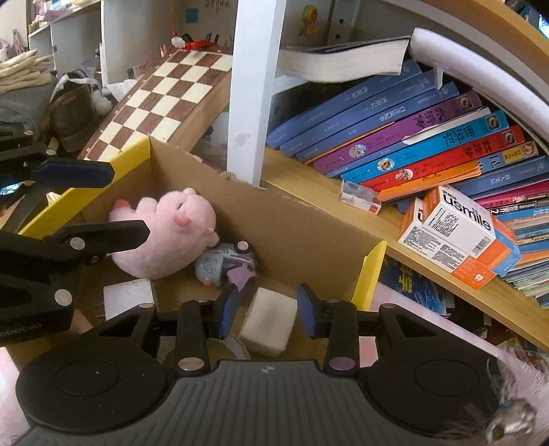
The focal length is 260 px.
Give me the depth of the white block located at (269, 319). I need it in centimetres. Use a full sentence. From the viewpoint of this photo, the white block located at (269, 319) is 21.0 cm away.
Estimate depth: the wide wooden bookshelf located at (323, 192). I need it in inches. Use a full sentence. The camera is separated from the wide wooden bookshelf located at (323, 192) by 12.6 in.
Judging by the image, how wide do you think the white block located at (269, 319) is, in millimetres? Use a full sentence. Measured across, the white block located at (269, 319) comes to 41 mm.
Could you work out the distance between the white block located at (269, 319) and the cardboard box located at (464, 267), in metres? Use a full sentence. The distance of the white block located at (269, 319) from the cardboard box located at (464, 267) is about 0.243 m.
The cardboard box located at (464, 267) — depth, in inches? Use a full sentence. The cardboard box located at (464, 267) is at a depth of 9.5 in.
